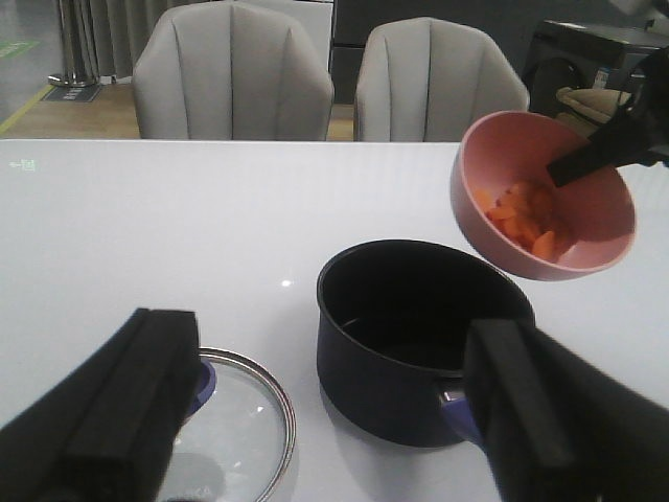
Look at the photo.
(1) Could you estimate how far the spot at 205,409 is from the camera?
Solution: ~39.9 centimeters
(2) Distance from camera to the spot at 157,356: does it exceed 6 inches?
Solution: no
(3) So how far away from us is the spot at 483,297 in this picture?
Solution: ~44.4 centimeters
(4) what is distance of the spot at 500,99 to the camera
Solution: ~133.9 centimeters
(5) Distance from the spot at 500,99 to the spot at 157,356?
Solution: ~137.7 centimeters
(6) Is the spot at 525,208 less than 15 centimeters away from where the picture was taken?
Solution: no
